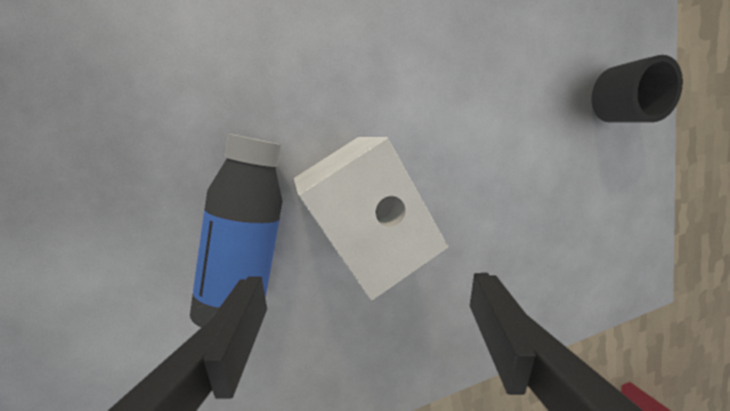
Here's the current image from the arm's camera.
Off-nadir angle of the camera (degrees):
18
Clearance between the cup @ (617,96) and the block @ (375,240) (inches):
7
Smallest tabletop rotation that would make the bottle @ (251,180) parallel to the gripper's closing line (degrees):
77
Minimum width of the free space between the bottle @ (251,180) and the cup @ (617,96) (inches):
10
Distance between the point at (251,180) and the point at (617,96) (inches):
11
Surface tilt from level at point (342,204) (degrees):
0
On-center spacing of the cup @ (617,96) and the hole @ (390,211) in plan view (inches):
9
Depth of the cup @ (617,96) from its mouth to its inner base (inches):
1
